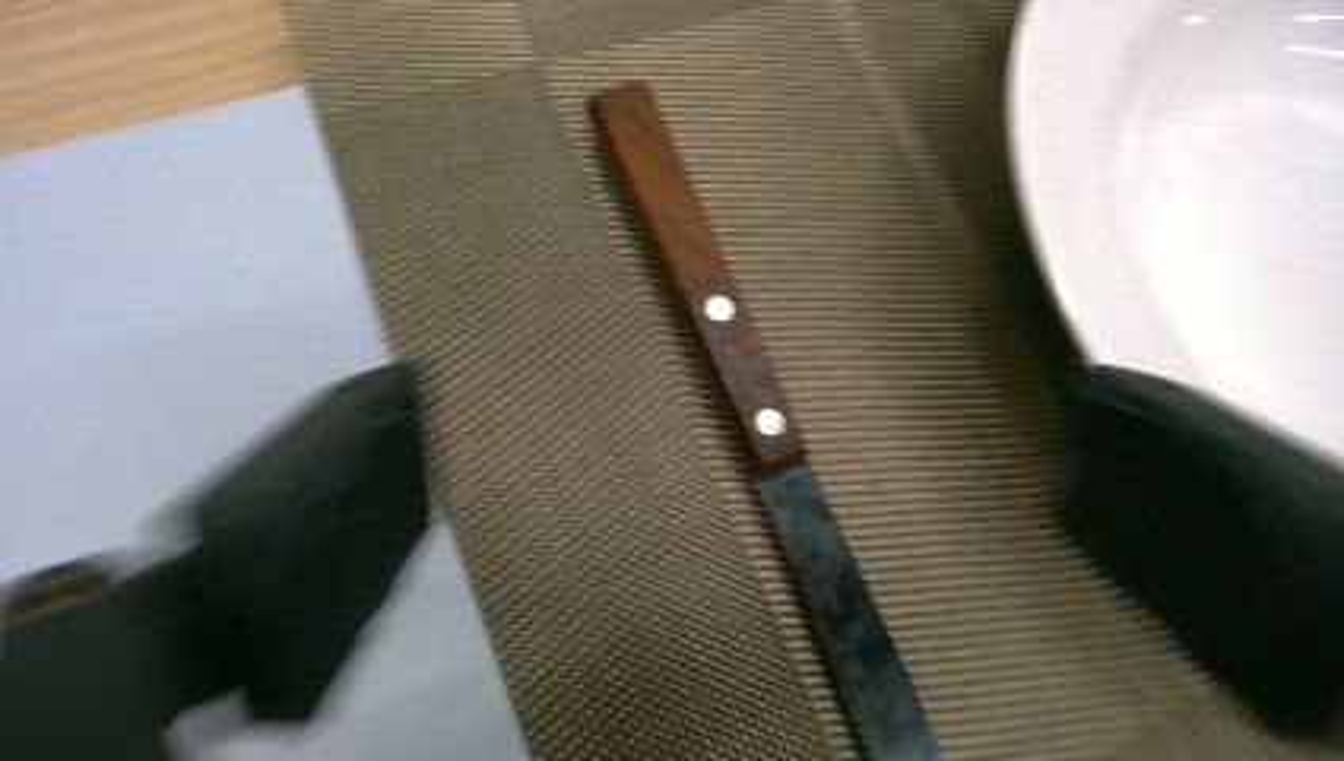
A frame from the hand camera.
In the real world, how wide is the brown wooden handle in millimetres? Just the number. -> 12
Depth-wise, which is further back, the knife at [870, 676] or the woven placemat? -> woven placemat
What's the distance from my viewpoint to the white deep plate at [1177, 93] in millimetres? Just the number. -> 184
